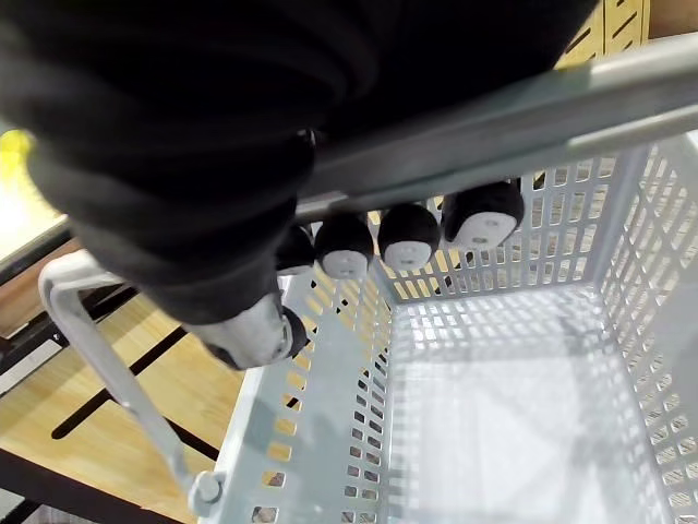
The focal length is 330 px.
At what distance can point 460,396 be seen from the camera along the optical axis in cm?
32.6

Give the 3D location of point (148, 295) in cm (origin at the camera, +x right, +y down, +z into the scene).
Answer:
(-3.7, 0.4, 6.4)

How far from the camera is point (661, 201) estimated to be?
208mm

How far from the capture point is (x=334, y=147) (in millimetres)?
75

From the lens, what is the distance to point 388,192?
0.265 ft

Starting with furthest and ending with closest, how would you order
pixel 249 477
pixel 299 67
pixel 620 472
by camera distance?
pixel 620 472
pixel 249 477
pixel 299 67

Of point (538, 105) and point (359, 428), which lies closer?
point (538, 105)

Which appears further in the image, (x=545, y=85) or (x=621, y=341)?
(x=621, y=341)

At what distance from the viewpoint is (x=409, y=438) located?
321mm

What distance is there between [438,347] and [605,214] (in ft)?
0.630

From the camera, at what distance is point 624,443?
25.7cm

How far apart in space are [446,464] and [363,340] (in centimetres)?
13.3

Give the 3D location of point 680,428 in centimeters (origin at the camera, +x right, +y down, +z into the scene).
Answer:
(22.0, 9.9, 20.8)

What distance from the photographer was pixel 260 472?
17.3 cm

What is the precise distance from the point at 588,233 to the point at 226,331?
0.318 m

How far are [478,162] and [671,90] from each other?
0.110 ft

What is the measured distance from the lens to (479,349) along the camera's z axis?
0.344 m

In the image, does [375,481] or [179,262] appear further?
[375,481]

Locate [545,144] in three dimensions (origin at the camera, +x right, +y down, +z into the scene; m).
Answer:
(0.042, -0.026, 0.067)

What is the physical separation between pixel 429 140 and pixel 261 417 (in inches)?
6.53

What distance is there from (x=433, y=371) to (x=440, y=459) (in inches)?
3.19

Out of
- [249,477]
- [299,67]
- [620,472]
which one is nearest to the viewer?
[299,67]

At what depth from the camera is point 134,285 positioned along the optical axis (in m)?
0.061
